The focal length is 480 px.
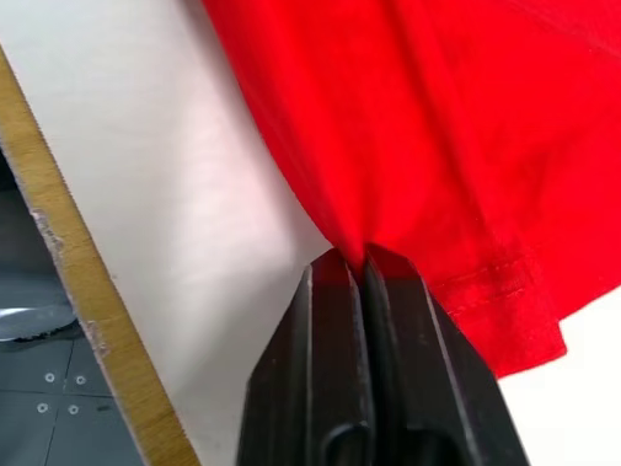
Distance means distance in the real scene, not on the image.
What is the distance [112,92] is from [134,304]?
0.046m

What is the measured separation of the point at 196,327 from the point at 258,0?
0.072 metres

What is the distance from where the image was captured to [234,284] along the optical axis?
10.0 centimetres

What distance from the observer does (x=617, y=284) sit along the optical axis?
0.374 feet

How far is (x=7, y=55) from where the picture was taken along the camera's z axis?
103 mm

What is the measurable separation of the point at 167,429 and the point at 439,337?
0.055 meters

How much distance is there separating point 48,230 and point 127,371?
1.25 inches

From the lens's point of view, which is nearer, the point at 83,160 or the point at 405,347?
the point at 405,347

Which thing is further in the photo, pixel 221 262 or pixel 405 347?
pixel 221 262

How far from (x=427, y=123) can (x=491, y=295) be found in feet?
0.132

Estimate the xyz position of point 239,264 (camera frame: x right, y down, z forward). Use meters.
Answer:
(-0.015, 0.007, 0.101)

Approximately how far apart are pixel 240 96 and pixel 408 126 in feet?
0.126

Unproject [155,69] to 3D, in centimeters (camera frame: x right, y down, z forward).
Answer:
(-3.5, -3.7, 10.7)

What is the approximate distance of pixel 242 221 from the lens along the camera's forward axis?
0.102 m

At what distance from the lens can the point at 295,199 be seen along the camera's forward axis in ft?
0.340

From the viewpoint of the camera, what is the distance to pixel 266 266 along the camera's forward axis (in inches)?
3.99

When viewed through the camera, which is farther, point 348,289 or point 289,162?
point 289,162

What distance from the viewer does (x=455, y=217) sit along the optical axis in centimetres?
10.4

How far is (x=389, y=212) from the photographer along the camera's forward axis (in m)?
0.103

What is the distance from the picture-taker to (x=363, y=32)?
0.359 feet

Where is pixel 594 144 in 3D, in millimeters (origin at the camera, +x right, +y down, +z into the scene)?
(70, -22, 115)
